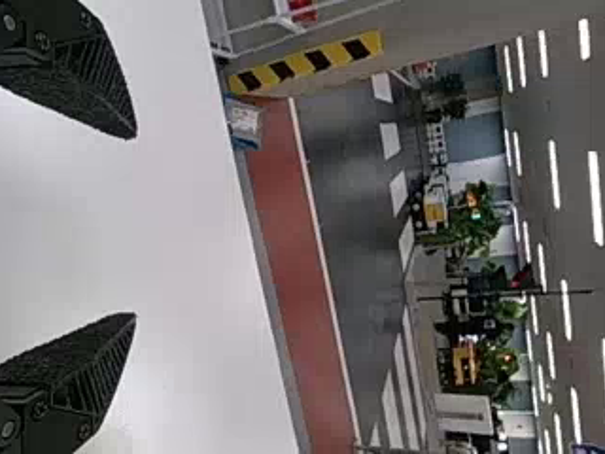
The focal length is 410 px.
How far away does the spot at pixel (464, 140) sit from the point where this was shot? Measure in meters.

I'd say 12.820 m.

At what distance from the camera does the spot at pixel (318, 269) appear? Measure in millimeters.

3126 mm.

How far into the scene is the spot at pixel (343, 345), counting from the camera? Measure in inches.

Close to 135.4 in.

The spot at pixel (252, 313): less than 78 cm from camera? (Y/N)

Y.

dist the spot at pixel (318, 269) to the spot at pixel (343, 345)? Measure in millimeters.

Best guess: 767 mm.

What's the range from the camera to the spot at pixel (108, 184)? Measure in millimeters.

321 mm or so.

